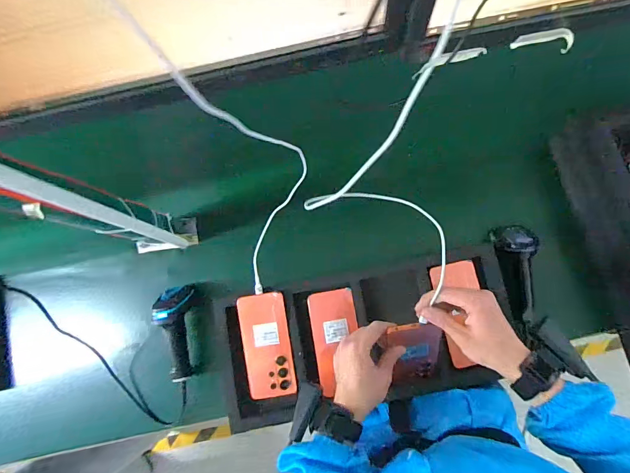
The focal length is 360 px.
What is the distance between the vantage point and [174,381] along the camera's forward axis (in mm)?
700

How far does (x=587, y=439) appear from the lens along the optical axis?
0.349 m

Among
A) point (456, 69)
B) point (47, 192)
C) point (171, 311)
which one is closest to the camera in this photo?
point (47, 192)

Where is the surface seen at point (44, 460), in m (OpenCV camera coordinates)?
(-0.663, 0.551, 0.975)

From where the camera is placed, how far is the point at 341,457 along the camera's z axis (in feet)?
1.411

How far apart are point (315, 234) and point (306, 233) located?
15 mm

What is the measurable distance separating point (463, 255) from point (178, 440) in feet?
4.591

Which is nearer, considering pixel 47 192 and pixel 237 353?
pixel 47 192

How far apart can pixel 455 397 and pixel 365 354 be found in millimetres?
188

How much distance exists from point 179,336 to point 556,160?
835mm

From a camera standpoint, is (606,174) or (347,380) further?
(606,174)

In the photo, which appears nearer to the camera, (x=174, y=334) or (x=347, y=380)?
(x=347, y=380)

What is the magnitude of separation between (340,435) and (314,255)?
0.288 meters

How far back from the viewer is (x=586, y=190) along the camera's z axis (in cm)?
66.0

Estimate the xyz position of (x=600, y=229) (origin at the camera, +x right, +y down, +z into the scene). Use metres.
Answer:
(0.554, -0.014, 0.650)

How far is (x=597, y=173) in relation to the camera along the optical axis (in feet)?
2.061

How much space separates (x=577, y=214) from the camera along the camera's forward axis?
692 millimetres

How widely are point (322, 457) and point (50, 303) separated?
0.883 m

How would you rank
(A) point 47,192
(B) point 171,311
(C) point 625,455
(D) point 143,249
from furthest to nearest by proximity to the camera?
(D) point 143,249, (B) point 171,311, (A) point 47,192, (C) point 625,455

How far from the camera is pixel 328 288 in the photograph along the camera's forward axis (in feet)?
2.106

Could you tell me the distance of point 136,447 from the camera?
120.3 cm

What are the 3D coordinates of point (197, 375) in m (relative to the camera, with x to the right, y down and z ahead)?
(-0.215, 0.258, 0.707)

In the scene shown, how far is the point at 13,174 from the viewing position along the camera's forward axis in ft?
1.344
